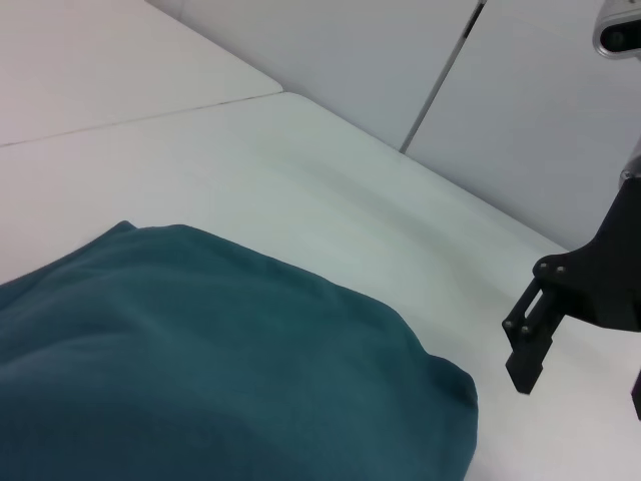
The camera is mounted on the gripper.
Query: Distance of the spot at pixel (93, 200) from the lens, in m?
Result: The depth at the spot at pixel (93, 200) is 0.428 metres.
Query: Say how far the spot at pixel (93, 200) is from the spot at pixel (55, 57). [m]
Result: Measured in 3D, the distance from the spot at pixel (93, 200) to the spot at pixel (55, 57) is 0.245 metres.
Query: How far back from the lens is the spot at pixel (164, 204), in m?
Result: Seen from the camera, the spot at pixel (164, 204) lies at a depth of 0.463 metres.
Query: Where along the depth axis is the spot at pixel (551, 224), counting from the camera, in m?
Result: The camera sees the spot at pixel (551, 224) at a depth of 0.765 metres.
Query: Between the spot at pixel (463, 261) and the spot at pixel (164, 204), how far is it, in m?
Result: The vector from the spot at pixel (164, 204) to the spot at pixel (463, 261) has a length of 0.300 metres.
